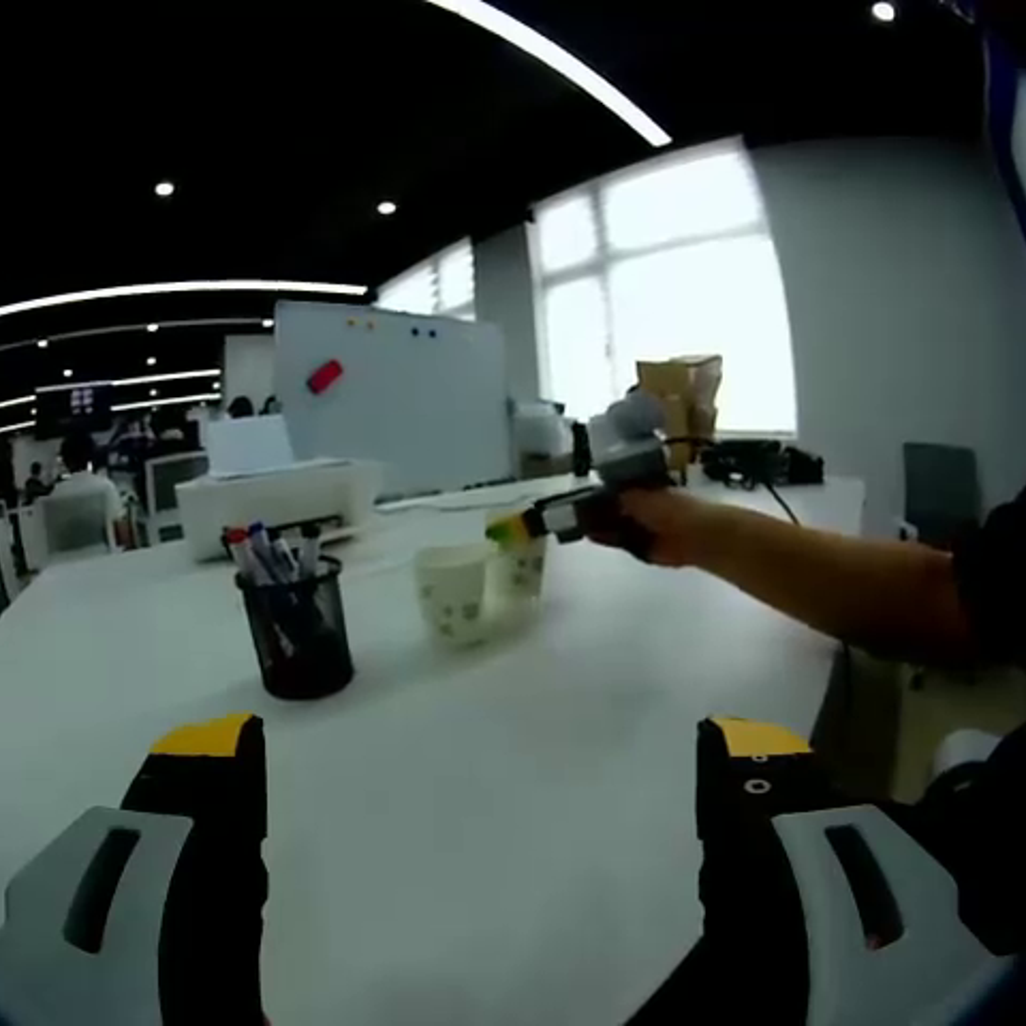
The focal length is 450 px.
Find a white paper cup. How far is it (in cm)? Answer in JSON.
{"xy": [447, 571], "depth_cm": 37.8}
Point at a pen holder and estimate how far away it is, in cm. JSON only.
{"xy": [296, 618], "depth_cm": 30.9}
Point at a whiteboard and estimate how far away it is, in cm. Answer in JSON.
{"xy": [415, 405], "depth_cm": 142.1}
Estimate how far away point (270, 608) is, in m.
0.30
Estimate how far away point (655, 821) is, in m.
0.18
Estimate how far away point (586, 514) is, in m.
0.39
